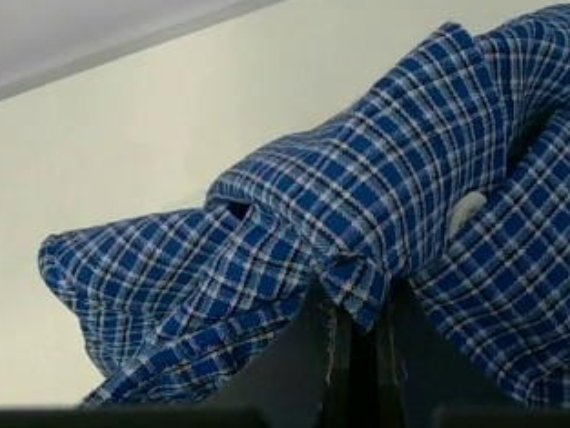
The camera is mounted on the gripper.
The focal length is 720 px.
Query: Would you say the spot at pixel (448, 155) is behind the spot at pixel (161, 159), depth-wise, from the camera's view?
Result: Nope.
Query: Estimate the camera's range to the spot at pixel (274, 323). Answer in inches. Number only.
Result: 5.3
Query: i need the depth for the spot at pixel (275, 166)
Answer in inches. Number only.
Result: 5.1
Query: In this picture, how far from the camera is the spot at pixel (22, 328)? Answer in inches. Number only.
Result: 21.6
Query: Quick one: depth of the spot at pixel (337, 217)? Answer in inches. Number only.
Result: 4.6
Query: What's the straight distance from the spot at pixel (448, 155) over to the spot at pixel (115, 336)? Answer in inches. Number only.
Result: 3.4
